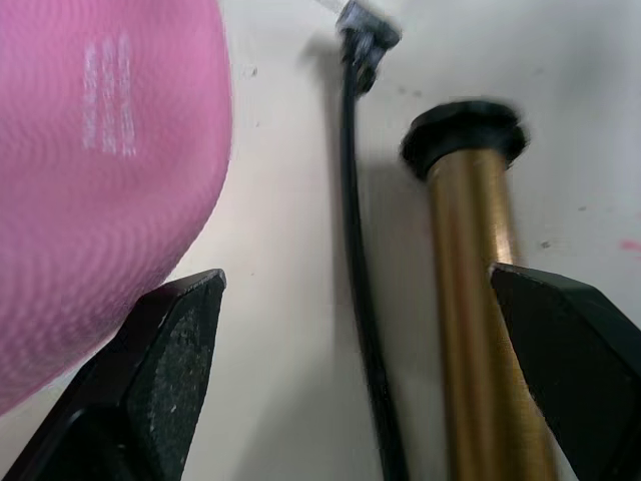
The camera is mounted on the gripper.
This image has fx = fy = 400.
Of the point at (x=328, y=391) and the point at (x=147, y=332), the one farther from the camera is the point at (x=328, y=391).
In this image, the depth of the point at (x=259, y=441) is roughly 125mm.
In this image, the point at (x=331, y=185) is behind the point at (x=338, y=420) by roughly 45mm.
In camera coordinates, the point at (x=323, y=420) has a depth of 129mm.
